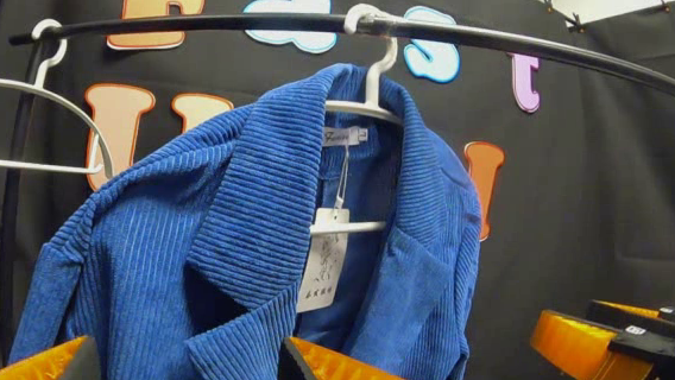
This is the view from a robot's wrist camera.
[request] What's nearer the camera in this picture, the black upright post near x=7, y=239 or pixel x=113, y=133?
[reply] The black upright post near x=7, y=239.
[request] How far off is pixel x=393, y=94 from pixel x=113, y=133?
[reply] Close to 24.3 inches.
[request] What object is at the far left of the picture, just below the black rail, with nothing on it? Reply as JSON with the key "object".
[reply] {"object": "white hanger"}
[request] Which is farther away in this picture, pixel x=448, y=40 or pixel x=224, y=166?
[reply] Pixel x=448, y=40, it's more distant.
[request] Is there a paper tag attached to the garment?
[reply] Yes, there is.
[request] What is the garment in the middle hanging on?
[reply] A white hanger on a black rail
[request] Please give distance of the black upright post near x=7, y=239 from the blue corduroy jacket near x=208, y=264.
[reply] They're about 11.2 inches apart.
